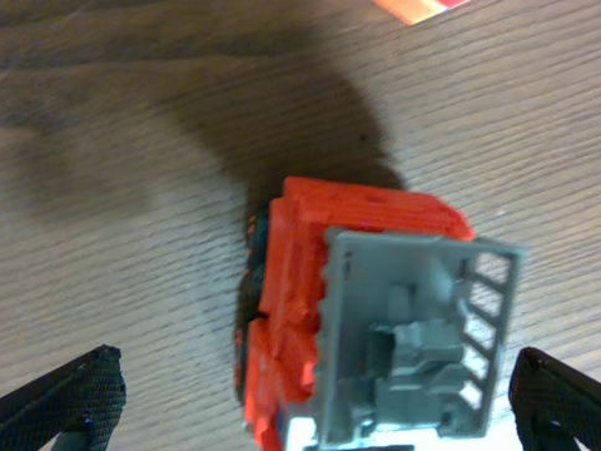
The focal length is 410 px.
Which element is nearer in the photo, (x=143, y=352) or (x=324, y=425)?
(x=324, y=425)

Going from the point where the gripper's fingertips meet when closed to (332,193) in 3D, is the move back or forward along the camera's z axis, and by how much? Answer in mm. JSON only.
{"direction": "forward", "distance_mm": 19}

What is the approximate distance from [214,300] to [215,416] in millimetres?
55

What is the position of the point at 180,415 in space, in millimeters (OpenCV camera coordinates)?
(-50, 79, 171)

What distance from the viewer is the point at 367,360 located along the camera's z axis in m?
0.08

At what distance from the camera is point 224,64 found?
134 mm

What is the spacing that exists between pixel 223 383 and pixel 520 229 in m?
0.14

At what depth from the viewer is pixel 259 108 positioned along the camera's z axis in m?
0.14

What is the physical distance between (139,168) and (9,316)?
0.242 feet

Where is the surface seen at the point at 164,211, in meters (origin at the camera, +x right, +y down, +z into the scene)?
(-0.048, -0.005, 0.145)

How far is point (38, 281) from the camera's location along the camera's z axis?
14.7 cm

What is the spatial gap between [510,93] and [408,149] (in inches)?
1.71

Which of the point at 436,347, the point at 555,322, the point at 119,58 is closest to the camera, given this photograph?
the point at 436,347

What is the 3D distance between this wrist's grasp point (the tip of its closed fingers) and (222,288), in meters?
0.07

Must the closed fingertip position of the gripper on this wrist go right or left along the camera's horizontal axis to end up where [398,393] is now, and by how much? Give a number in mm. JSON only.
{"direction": "right", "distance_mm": 18}

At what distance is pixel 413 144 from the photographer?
0.15m

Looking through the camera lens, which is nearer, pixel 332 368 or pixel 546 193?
pixel 332 368

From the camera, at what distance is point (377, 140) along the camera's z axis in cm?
14.8

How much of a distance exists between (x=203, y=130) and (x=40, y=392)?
0.09 m

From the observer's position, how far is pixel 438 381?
79 mm

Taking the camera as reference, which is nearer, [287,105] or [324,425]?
[324,425]

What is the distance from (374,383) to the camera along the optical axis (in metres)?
0.08

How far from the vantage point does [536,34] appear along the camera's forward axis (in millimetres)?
143

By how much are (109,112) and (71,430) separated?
3.72 inches

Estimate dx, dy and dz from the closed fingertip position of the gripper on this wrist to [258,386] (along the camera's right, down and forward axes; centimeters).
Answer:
(-1.5, 1.6, 3.1)

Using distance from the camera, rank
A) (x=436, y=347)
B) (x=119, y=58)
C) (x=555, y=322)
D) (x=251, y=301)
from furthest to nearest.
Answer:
(x=555, y=322) → (x=251, y=301) → (x=119, y=58) → (x=436, y=347)

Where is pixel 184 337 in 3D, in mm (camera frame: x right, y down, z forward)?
(-45, 44, 160)
